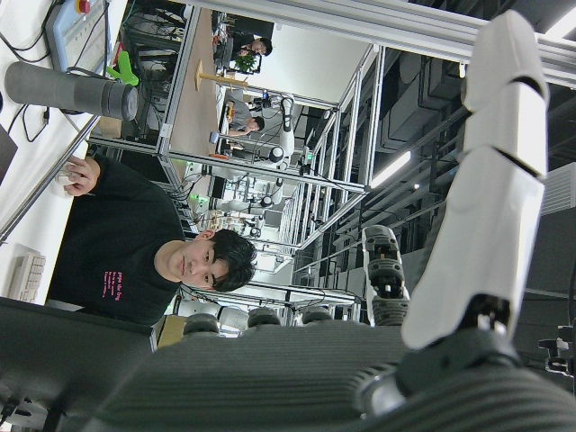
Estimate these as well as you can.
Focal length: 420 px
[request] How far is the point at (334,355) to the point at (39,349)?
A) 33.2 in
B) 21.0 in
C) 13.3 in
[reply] B
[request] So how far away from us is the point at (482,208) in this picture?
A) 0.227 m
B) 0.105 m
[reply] B
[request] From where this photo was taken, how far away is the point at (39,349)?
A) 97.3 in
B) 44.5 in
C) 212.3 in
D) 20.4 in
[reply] D
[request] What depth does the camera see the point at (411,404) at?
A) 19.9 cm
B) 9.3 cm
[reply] B
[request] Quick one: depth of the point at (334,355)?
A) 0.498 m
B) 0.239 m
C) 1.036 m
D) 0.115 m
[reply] D
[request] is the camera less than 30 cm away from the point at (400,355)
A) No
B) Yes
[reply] B
